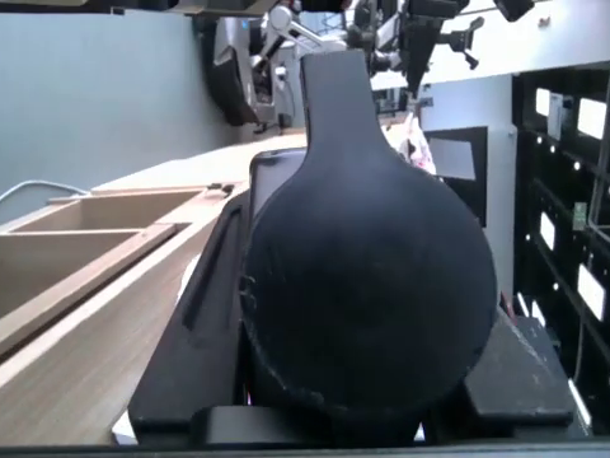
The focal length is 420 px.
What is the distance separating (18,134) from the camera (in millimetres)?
1077

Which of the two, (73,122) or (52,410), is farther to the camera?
(73,122)

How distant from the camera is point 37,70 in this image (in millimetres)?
1135

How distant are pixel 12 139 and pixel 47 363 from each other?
0.939 m

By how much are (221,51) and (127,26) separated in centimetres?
52.5

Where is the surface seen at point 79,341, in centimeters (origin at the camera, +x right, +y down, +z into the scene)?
(-23.2, 11.6, 41.5)

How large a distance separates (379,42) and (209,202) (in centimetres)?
119.6

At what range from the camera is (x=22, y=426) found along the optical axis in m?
0.352

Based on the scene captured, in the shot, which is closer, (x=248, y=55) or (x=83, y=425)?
(x=83, y=425)

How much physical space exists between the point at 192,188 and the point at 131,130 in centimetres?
63.6

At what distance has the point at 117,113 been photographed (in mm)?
1457

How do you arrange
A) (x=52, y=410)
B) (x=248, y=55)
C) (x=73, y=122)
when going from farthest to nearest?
(x=248, y=55), (x=73, y=122), (x=52, y=410)

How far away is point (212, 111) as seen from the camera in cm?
214.9

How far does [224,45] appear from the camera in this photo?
1.935m

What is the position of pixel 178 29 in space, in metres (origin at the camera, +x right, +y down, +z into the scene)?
(-0.569, -0.897, 1.833)

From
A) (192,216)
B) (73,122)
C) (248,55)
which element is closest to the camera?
(192,216)

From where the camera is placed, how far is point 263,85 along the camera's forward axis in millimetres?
2245

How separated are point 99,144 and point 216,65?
0.849 meters

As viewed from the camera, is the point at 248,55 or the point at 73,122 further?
the point at 248,55

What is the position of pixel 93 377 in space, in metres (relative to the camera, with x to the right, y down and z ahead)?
(-0.227, 0.159, 0.434)

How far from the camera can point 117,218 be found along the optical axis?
3.666 feet

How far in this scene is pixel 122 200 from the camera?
1.095m

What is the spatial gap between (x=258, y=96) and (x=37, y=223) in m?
1.419
